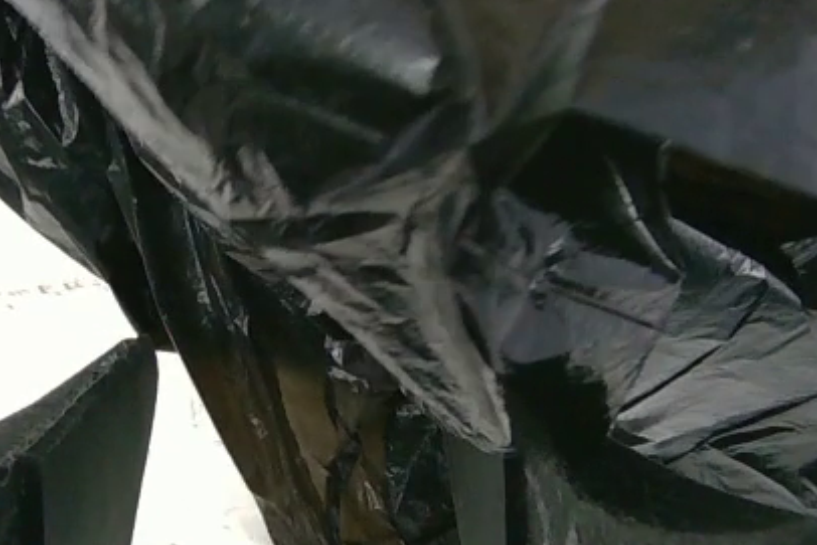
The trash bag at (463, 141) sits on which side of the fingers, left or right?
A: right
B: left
A
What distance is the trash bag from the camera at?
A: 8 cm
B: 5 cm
A
